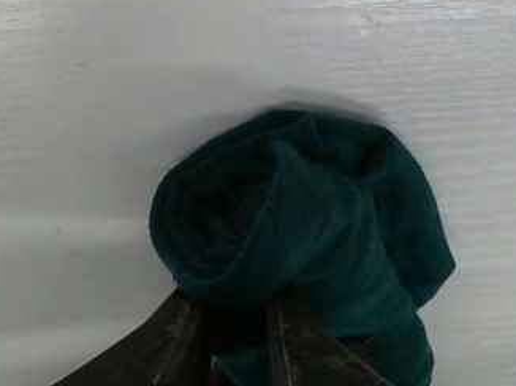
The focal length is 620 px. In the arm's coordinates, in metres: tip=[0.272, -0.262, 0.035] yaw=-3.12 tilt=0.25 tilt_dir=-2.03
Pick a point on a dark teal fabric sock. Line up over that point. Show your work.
Dark teal fabric sock: at (314, 203)
Going straight down, the gripper lands at: (239, 286)
Error right in the picture ≈ 0.017 m
Error up in the picture ≈ 0.021 m
Picture right, in the arm's axes = (cos(yaw), sin(yaw)) = (cos(-3.12), sin(-3.12)) = (-1.000, -0.022)
Picture up, in the arm's axes = (-sin(yaw), cos(yaw)) = (0.022, -1.000)
Move = error right · picture right + error up · picture up = 0.017 · (-1.000, -0.022) + 0.021 · (0.022, -1.000) = (-0.017, -0.021) m
New position = tip + move = (0.272, -0.262) + (-0.017, -0.021) = (0.255, -0.283) m
Length of the move = √((-0.017)² + (-0.021)²) = 0.027 m
Lined up before moving (within 0.02 m)? 0.027 ≥ 0.02, so no
